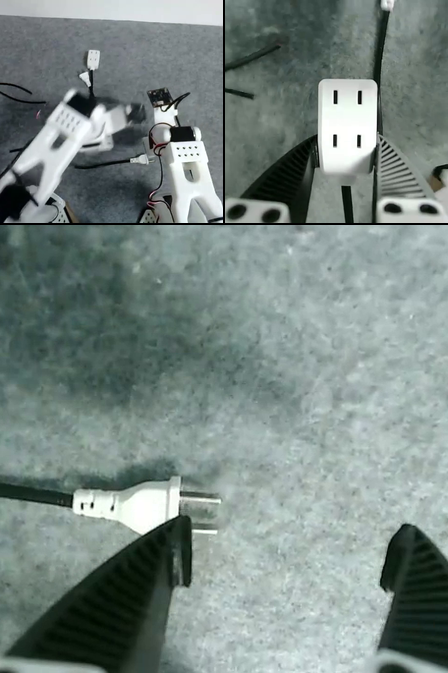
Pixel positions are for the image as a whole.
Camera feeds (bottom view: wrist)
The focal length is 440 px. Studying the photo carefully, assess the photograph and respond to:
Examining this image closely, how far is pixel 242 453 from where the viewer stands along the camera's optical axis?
6.41 inches

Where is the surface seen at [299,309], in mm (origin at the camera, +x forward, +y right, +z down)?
(151, 26, -48)

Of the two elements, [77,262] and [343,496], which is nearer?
[77,262]

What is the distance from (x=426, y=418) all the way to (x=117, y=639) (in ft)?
0.429

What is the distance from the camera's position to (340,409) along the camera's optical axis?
160mm

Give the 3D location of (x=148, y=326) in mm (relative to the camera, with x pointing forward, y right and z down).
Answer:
(151, -26, -42)

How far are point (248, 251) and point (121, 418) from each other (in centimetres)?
7.2

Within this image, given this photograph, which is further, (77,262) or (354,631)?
(354,631)

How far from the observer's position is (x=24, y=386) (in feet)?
0.511

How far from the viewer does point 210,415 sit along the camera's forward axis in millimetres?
159

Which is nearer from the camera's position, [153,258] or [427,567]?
[427,567]

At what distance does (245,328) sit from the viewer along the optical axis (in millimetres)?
152

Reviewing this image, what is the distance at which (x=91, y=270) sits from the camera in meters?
0.147

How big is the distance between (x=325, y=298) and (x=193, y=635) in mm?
140

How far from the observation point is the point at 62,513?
0.551ft

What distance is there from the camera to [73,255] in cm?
14.6

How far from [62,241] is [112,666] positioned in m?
0.129
